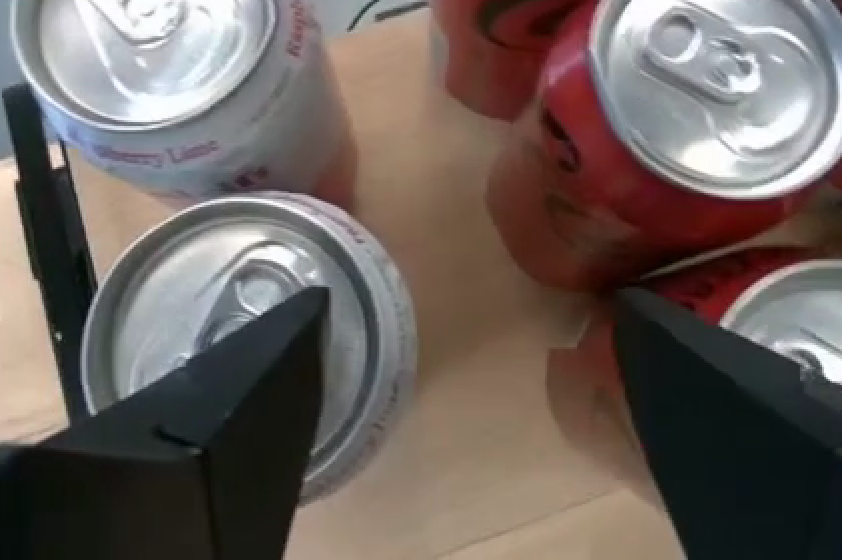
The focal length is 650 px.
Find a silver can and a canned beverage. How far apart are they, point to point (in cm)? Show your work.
Silver can: at (841, 313), depth ≈ 11.8 cm
Canned beverage: at (166, 32), depth ≈ 12.9 cm
Offset in the image plane ≈ 14.0 cm
Depth offset = 12.9 − 11.8 = 1.1 cm
Straight-line distance = √(offset in the image plane² + depth offset²) = √(14.0² + 1.1²) = 14.0 cm
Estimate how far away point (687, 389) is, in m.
0.082
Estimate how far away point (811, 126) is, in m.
0.123
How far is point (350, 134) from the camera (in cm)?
22.3
